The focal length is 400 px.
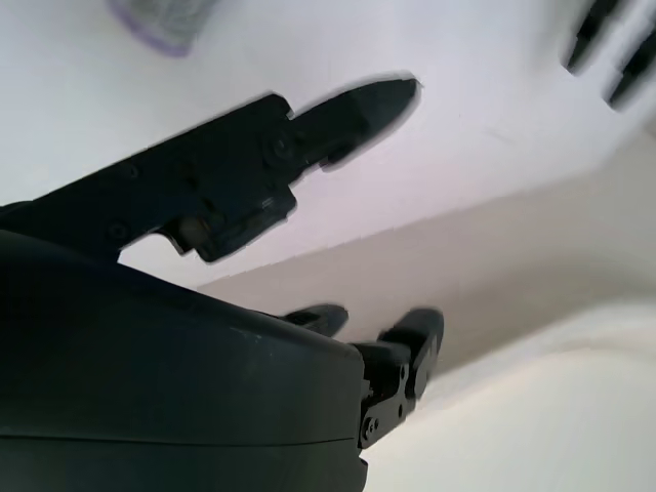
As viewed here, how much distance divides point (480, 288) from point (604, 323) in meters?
0.273

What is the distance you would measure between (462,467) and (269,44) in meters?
0.774

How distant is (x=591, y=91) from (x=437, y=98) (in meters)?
0.296

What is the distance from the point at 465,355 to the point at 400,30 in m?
0.632

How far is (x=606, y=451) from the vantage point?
726 millimetres

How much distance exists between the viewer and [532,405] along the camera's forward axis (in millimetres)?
805

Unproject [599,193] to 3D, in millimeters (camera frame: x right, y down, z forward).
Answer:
(584, -120, 888)

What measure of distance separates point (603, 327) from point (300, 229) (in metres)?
0.681

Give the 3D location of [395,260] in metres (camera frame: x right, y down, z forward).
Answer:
(0.107, 0.025, 0.737)

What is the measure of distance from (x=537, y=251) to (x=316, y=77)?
675 millimetres

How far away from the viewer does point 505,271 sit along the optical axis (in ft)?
2.686

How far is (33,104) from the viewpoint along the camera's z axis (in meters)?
0.271

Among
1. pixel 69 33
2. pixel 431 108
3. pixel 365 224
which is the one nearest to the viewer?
pixel 69 33

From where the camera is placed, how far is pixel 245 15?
28.0 centimetres

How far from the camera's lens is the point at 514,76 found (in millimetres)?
471

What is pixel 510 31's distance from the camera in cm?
40.4

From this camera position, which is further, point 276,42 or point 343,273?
point 343,273

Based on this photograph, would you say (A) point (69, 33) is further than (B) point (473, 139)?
No

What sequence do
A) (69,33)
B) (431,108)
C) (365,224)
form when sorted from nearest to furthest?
(69,33), (431,108), (365,224)

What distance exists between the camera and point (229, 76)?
12.37 inches

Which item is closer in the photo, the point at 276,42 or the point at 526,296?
the point at 276,42

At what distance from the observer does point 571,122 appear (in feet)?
2.096

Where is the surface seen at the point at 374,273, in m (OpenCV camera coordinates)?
(0.068, 0.046, 0.721)
